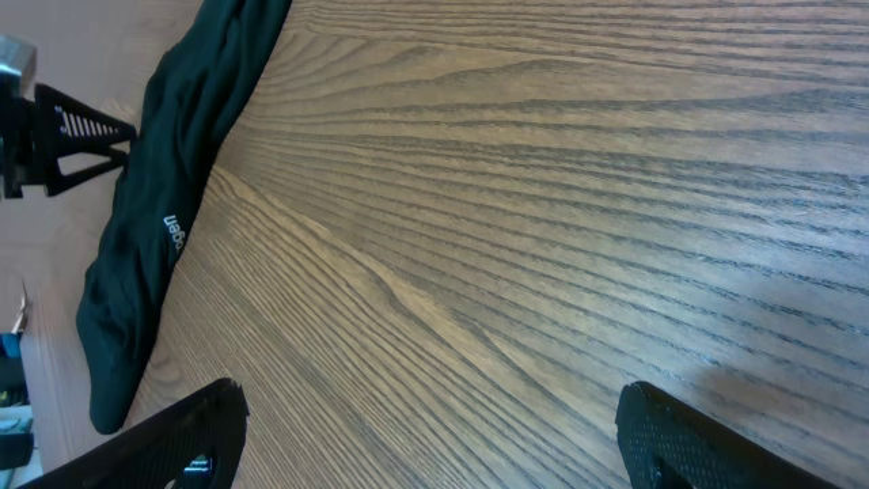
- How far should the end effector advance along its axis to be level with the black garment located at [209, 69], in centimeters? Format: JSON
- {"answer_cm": 33.4}
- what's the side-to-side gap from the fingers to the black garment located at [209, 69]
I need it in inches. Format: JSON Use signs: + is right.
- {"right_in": -7.6}
